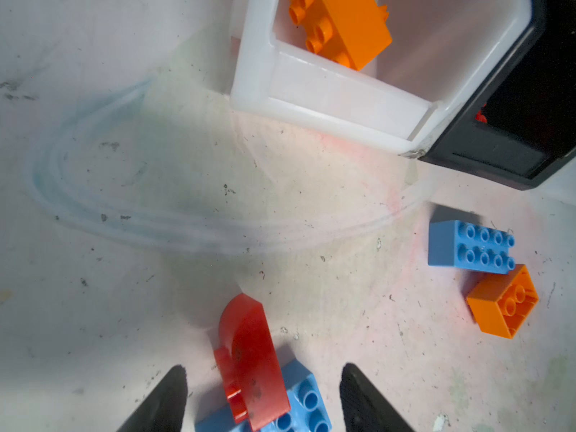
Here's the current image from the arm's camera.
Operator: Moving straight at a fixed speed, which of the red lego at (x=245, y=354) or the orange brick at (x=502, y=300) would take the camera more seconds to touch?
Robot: the orange brick
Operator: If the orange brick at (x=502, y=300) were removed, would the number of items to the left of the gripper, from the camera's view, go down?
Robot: no
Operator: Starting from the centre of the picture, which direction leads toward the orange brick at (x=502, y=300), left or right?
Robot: right
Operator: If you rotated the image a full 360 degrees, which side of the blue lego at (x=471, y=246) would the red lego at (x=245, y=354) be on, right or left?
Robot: left
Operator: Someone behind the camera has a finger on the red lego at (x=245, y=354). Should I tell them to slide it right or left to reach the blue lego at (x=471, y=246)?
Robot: right
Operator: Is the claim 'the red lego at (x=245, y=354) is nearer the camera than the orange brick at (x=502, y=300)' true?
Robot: yes
